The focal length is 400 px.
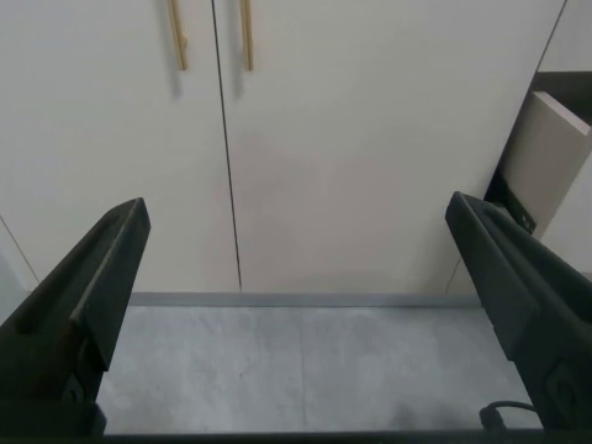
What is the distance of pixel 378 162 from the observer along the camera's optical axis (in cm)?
58.5

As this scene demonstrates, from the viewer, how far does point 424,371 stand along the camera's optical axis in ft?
2.491

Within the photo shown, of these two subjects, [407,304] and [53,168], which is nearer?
[53,168]

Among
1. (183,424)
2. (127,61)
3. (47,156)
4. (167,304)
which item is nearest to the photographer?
(127,61)

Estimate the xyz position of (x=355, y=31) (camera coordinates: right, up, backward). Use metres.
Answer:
(0.068, 0.217, -0.467)

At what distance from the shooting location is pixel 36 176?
22.66 inches

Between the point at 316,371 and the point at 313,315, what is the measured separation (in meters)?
0.120

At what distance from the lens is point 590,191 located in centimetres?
45.7

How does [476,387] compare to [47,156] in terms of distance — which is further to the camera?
[476,387]

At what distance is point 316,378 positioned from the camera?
74.3cm

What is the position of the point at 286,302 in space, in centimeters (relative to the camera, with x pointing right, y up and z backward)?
(-1.9, -16.7, -83.8)

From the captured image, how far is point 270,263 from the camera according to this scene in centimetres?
71.2

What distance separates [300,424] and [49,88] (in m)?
0.638

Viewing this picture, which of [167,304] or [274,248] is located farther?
[167,304]

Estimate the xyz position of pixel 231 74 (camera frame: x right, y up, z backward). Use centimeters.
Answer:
(-7.9, 18.0, -49.2)

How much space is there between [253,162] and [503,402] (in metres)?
0.593

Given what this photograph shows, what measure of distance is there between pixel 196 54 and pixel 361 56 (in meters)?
0.196

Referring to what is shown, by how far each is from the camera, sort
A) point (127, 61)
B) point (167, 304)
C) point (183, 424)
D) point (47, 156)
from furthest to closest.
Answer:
1. point (167, 304)
2. point (183, 424)
3. point (47, 156)
4. point (127, 61)

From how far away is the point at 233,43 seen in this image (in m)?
0.468

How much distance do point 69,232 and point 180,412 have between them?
1.190 feet

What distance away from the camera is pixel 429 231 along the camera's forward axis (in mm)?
677

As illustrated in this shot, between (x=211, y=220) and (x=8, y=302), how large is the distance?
40.6 cm

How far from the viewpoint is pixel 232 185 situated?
23.64 inches
